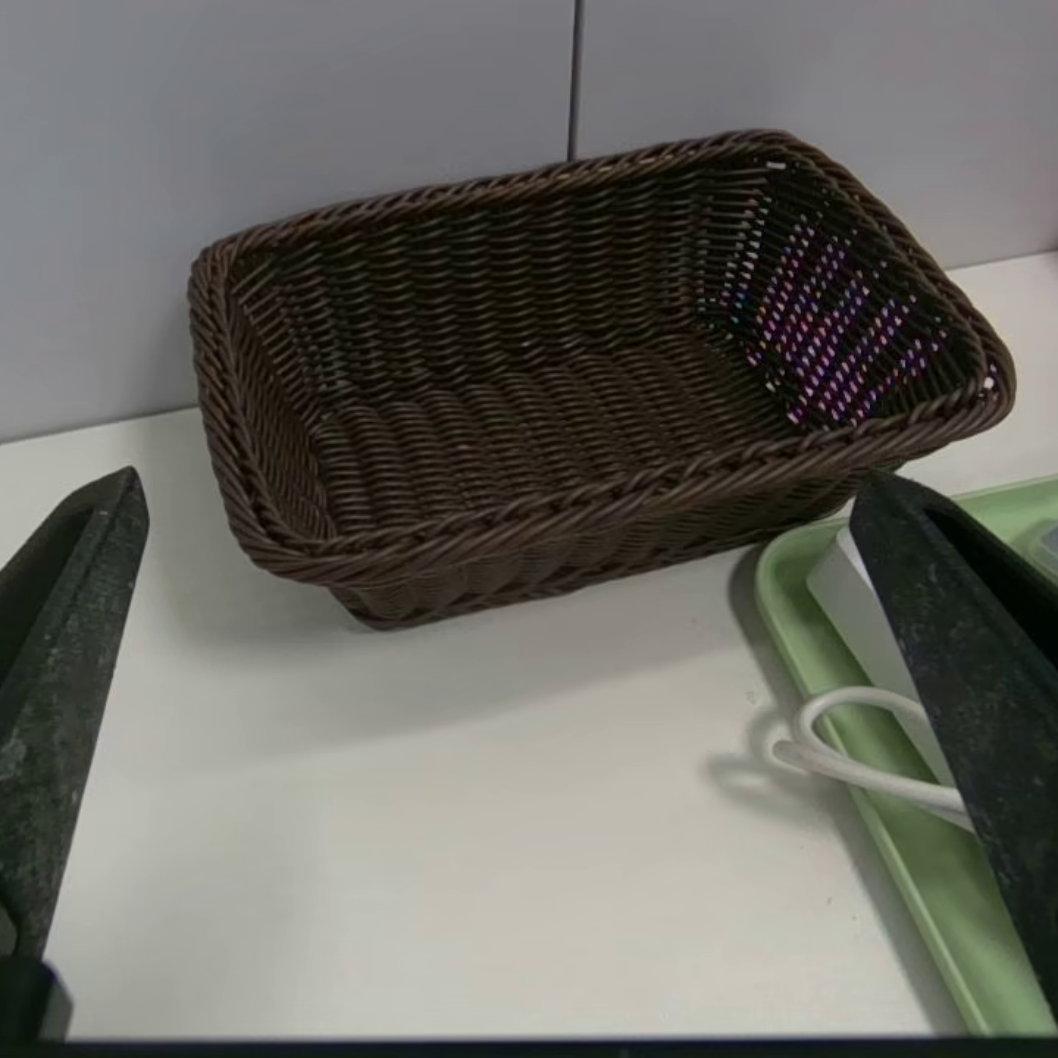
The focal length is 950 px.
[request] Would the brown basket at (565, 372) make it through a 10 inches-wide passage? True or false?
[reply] true
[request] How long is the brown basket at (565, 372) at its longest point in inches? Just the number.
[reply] 11.7
